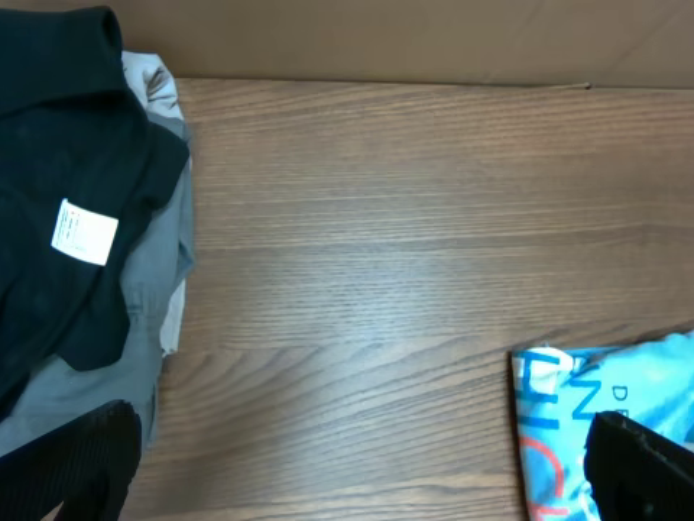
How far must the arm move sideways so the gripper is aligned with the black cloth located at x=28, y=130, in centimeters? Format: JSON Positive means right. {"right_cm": -18.2}
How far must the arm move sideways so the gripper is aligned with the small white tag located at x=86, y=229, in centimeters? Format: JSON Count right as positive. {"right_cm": -14.6}
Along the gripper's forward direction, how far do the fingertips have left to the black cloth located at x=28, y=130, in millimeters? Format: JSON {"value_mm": 186}
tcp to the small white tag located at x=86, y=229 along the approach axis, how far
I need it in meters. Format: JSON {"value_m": 0.156}
